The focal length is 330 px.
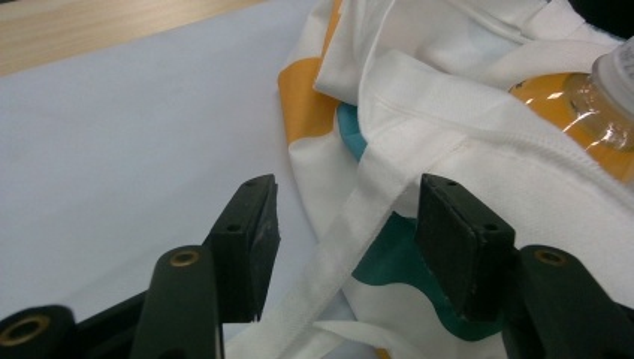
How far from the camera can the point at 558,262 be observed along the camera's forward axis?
0.064 metres

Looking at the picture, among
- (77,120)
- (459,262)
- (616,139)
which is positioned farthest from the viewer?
(77,120)

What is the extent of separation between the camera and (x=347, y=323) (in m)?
0.190

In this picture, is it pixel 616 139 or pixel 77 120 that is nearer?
pixel 616 139

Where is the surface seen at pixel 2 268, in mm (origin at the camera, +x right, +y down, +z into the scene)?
(-174, 49, 179)

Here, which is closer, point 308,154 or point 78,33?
point 308,154

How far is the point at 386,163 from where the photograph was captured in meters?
0.117

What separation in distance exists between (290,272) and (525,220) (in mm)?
149

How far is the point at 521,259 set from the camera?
2.56 inches

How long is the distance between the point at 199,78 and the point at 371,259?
19.2 centimetres

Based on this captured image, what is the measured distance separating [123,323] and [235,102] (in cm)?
21.6

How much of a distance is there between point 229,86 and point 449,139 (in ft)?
0.643

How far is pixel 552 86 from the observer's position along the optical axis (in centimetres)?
12.7

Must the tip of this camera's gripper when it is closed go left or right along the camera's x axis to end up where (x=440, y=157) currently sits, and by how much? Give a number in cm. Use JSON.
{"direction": "right", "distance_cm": 3.4}

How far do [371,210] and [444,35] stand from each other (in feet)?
0.455

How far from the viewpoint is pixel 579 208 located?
0.089m

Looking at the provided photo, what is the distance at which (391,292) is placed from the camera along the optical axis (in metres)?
0.189

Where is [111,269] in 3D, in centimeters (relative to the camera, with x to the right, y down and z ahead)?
(-12.1, 5.3, 19.0)

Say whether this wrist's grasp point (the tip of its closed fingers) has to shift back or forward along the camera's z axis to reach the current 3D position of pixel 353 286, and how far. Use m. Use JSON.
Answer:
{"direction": "forward", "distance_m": 0.082}

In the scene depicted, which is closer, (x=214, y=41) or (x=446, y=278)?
(x=446, y=278)

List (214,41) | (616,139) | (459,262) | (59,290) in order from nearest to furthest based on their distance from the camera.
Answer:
(459,262)
(616,139)
(59,290)
(214,41)

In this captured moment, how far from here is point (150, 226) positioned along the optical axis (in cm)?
20.4

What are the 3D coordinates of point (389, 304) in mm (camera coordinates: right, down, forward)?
(42, 72, 188)

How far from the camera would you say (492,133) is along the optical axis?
10.7cm

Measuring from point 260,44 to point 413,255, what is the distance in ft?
0.724

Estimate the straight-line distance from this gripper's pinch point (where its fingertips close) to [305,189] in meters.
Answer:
0.108

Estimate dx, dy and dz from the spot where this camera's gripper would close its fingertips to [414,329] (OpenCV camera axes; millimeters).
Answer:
(46, 77, 69)
